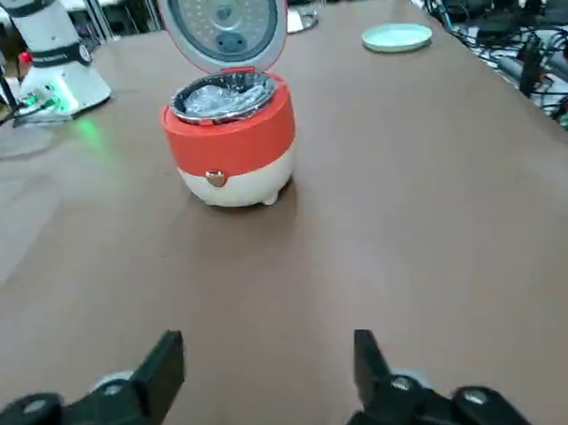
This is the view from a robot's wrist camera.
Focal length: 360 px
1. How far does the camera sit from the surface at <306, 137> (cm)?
67.7 cm.
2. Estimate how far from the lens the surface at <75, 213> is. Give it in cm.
58.9 cm.
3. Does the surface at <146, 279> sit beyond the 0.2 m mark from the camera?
Yes.
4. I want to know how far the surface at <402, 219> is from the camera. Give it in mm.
481 mm.
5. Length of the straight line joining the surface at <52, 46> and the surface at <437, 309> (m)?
0.927 m.
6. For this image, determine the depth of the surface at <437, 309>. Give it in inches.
14.7 in.
